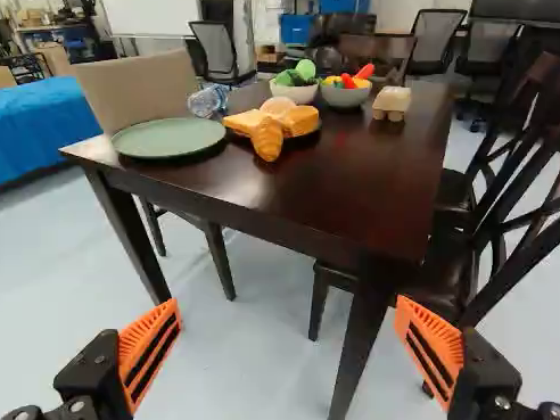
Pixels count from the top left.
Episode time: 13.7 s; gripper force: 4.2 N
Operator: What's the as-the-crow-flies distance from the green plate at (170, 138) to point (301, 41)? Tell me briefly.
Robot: Best guess: 352.9 cm.
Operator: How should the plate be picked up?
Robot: Grip it gently by the rim
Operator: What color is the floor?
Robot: Pale bluish white
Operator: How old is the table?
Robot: I can't tell the table's age from a photo.
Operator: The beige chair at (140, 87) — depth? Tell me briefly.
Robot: Maybe 111.9 cm.
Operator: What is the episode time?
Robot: The episode time is 13.7 s.
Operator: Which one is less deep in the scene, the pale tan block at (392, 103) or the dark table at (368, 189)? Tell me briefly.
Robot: It's the dark table.
